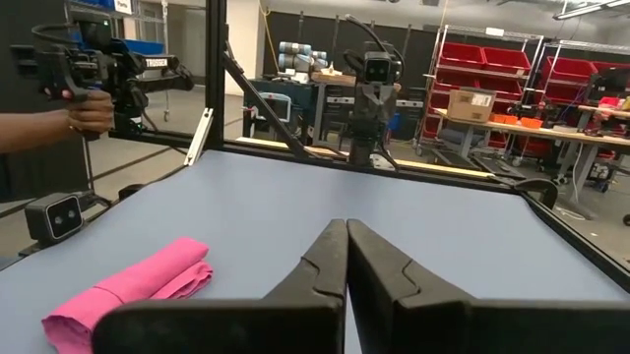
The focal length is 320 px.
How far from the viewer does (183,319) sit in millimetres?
35

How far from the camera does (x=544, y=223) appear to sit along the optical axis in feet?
1.907

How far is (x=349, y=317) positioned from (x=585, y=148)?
3.640m

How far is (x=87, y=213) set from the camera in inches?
18.31

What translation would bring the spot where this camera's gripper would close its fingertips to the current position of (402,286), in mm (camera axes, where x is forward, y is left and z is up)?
(-46, -6, -3)

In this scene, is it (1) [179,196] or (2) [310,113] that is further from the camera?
(2) [310,113]

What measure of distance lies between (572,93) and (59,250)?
164.66 inches

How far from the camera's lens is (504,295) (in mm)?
378

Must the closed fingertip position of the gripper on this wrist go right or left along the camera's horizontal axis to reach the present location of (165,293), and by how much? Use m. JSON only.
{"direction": "left", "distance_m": 0.154}

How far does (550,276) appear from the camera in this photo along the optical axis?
0.426 m

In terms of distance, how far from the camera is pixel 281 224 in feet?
1.565

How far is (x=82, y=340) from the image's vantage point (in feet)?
0.834

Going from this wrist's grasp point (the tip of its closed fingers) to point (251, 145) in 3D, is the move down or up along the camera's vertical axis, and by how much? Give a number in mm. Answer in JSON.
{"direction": "up", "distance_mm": 101}

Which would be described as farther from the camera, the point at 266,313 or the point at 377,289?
the point at 377,289

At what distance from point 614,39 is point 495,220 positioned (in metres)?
4.336

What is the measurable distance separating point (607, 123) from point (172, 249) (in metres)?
3.782

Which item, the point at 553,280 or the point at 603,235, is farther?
the point at 603,235

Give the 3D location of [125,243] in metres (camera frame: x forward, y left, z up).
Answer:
(0.391, 0.236, -0.081)

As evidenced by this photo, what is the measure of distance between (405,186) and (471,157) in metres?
2.516

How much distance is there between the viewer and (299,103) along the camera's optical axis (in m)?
2.219

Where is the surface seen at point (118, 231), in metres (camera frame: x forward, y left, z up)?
(0.411, 0.256, -0.069)

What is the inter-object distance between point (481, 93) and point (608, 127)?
54.38 inches

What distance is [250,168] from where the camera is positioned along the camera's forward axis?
67.3cm

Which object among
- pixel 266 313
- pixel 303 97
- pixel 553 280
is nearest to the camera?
pixel 266 313

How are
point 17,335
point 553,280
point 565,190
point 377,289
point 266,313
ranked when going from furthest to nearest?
point 565,190 → point 553,280 → point 17,335 → point 377,289 → point 266,313

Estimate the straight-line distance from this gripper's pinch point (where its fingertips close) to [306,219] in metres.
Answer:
0.392

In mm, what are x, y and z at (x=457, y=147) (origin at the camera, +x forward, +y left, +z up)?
(2959, -1311, 290)
